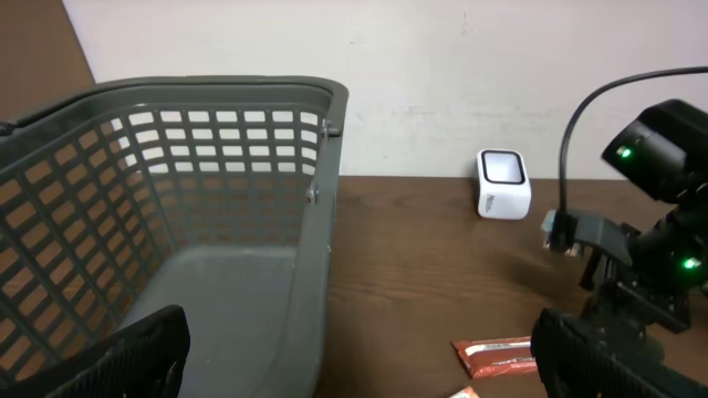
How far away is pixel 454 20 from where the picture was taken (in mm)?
606

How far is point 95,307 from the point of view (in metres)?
0.390

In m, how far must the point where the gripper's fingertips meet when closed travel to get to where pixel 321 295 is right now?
0.064

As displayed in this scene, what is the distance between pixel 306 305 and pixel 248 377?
0.293m

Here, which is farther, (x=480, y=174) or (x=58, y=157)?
(x=480, y=174)

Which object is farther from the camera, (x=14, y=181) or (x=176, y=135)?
(x=176, y=135)

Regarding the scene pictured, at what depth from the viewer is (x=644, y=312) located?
0.305 metres

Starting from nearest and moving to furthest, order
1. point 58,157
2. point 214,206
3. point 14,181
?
point 14,181, point 58,157, point 214,206

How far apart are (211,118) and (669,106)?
0.440 metres

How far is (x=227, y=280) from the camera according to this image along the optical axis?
50.0 cm

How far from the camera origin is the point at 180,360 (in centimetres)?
9.4

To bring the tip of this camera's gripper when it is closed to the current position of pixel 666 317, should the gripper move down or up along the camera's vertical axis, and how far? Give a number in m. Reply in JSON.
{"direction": "down", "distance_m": 0.066}

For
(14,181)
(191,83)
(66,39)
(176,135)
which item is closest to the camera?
(14,181)

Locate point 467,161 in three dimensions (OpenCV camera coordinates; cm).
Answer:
(23.2, -7.8, 75.2)

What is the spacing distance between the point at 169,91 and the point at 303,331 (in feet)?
1.164

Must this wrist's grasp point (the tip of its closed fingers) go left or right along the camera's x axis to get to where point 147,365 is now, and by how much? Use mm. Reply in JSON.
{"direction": "left", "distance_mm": 46}

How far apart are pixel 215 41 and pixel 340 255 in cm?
44.5

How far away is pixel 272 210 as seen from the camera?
0.501 meters

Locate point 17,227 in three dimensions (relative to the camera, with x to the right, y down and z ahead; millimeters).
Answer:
(-291, 24, 305)

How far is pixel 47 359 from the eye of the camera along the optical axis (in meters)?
0.321

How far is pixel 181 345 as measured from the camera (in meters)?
0.095

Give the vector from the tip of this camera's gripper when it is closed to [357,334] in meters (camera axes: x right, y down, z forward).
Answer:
(0.003, 0.137, 0.358)

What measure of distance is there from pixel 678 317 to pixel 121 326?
570mm

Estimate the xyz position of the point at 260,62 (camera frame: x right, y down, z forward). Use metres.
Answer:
(-0.177, -0.253, 0.661)

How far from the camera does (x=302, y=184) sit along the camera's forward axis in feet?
1.538

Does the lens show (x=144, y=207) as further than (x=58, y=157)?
Yes

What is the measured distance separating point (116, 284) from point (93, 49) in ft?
1.611
